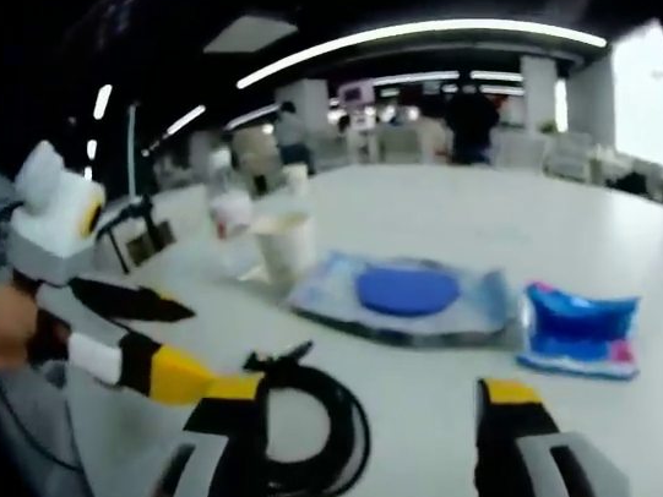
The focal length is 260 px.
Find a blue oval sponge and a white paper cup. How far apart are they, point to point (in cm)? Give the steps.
Blue oval sponge: pixel (387, 290), depth ≈ 25.6 cm
White paper cup: pixel (284, 235), depth ≈ 25.1 cm
Offset in the image plane ≈ 11.7 cm
Depth offset = 25.6 - 25.1 = 0.5 cm
Straight-line distance = √(offset in the image plane² + depth offset²) = √(11.7² + 0.5²) = 11.7 cm
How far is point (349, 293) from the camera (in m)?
0.267
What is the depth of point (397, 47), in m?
3.701
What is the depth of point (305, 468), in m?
0.116
